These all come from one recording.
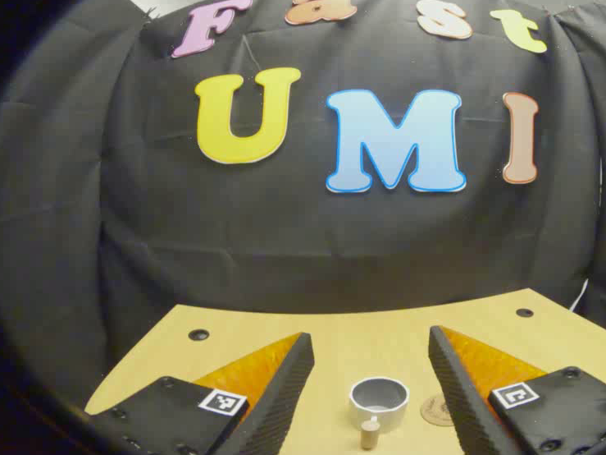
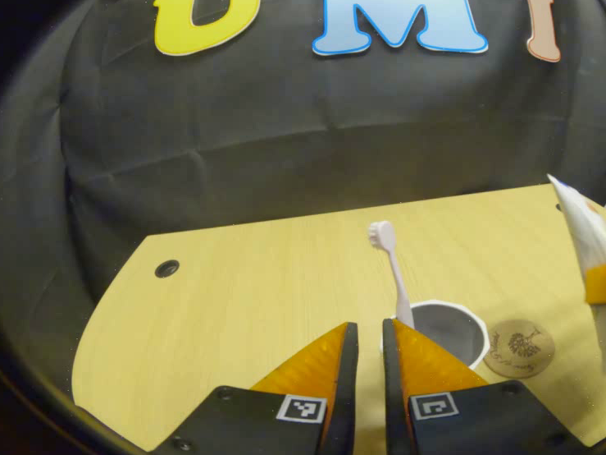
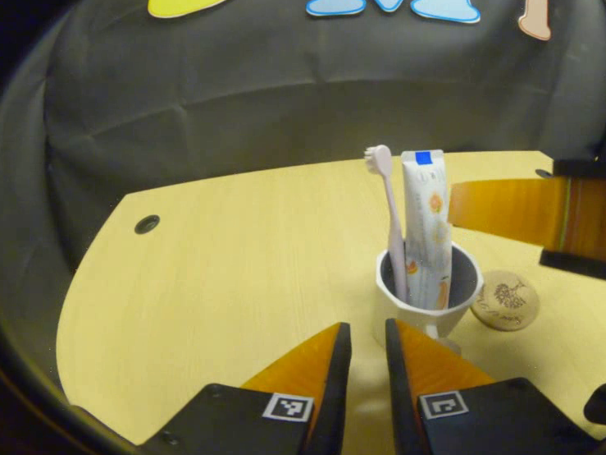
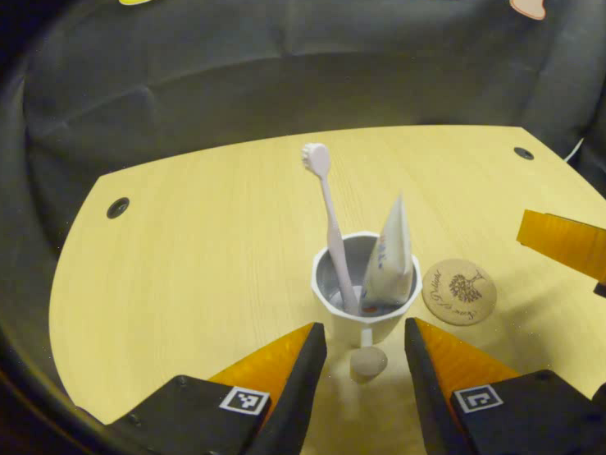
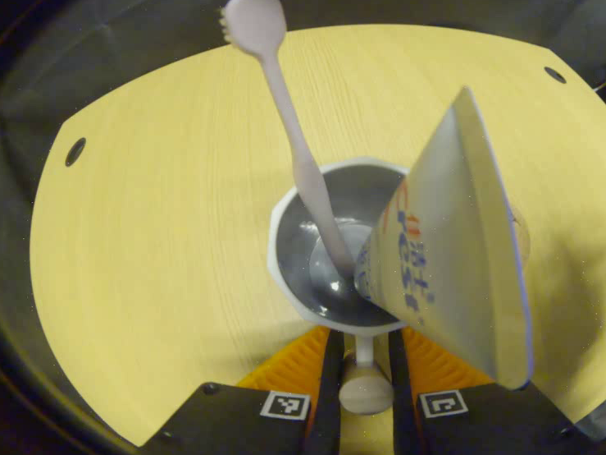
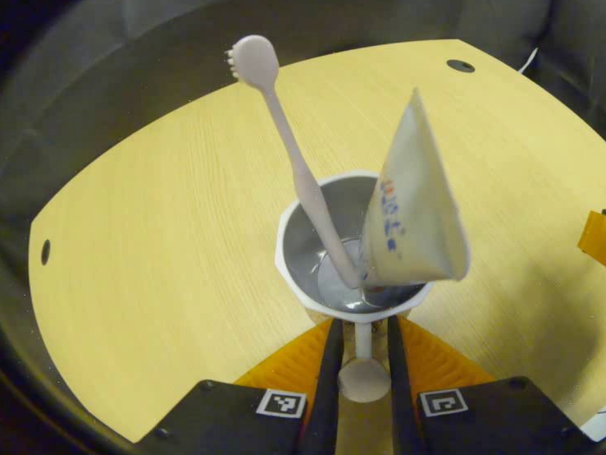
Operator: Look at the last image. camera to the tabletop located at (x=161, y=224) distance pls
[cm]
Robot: 28.7
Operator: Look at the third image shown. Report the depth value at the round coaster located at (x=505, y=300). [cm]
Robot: 22.8
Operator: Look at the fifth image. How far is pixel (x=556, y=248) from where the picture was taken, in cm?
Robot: 14.0
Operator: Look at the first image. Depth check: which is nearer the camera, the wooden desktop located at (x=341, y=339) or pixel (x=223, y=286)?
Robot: wooden desktop located at (x=341, y=339)
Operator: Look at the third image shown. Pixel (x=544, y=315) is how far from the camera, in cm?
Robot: 19.1
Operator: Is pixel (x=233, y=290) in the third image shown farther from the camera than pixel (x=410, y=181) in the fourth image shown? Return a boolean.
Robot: false
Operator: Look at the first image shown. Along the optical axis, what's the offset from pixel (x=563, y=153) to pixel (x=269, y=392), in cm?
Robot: -37.0
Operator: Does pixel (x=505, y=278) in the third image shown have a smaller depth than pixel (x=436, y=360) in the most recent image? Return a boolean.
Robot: false
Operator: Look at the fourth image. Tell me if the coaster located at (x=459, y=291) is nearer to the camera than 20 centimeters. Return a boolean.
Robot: false
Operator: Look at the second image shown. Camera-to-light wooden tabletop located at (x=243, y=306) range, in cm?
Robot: 39.5
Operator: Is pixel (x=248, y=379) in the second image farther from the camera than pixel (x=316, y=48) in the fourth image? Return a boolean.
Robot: false
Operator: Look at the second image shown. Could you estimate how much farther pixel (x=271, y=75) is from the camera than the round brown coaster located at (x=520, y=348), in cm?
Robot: 27.7
